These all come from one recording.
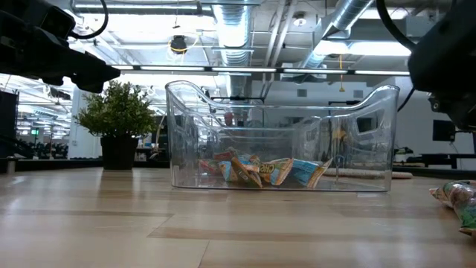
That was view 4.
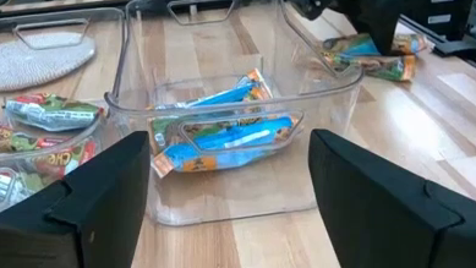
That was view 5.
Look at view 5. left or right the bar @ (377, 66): Right.
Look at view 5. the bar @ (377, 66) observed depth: 18.2 inches.
